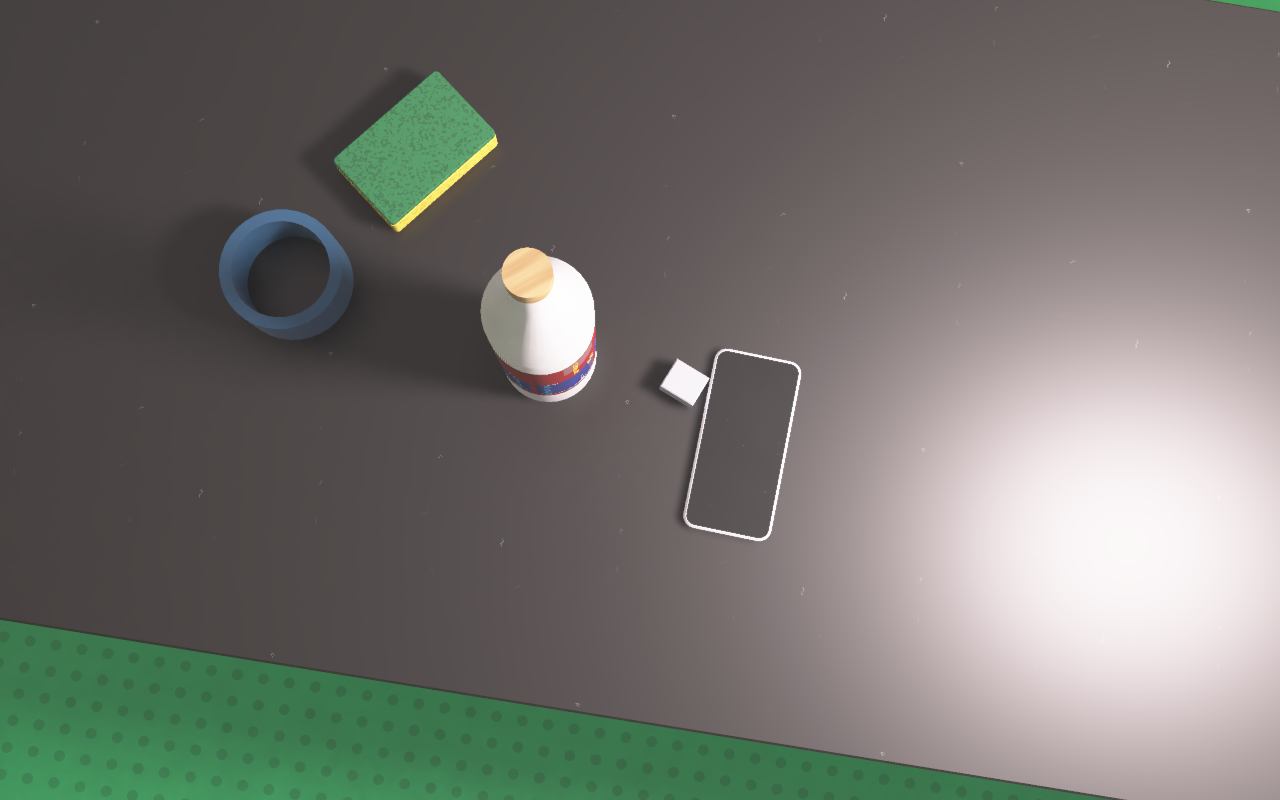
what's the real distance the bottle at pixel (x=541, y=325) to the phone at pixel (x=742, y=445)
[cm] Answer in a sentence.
As the crow flies, the bottle at pixel (x=541, y=325) to the phone at pixel (x=742, y=445) is 27.3 centimeters.

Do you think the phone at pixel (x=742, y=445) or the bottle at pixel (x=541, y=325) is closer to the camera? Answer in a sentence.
Between the phone at pixel (x=742, y=445) and the bottle at pixel (x=541, y=325), the one that comes first in depth is the bottle.

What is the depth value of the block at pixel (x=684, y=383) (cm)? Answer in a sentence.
The camera sees the block at pixel (x=684, y=383) at a depth of 106.0 centimeters.

